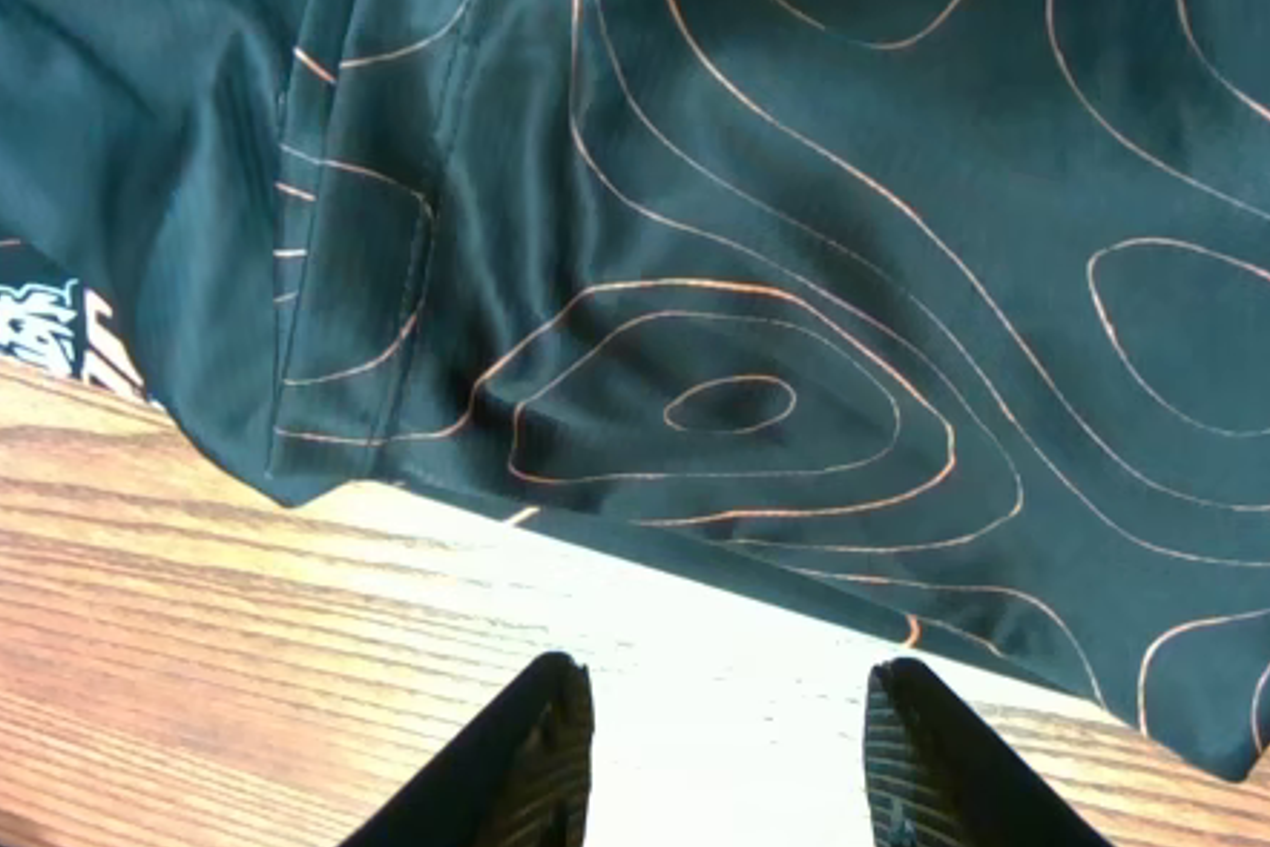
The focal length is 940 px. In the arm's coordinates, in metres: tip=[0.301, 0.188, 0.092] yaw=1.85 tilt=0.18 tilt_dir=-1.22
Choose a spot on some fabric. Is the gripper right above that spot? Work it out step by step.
Fabric: pixel (972, 228)
Going straight down, the gripper lands at: (810, 355)
Gap right in the picture ≈ 0.026 m
Gap up in the picture ≈ 0.026 m
Picture right, in the arm's axes = (cos(yaw), sin(yaw)) = (cos(1.85), sin(1.85)) = (-0.276, 0.961)
Picture up, in the arm's axes = (-sin(yaw), cos(yaw)) = (-0.961, -0.276)
Move = gap right × picture right + gap up × picture up = 0.026 × (-0.276, 0.961) + 0.026 × (-0.961, -0.276) = (-0.032, 0.018) m
Target = tip + move = (0.301, 0.188) + (-0.032, 0.018) = (0.269, 0.206) m
Length of the move = √((-0.032)² + 0.018²) = 0.037 m
Lined up (within 0.02 m)? 0.037 ≥ 0.02, so no
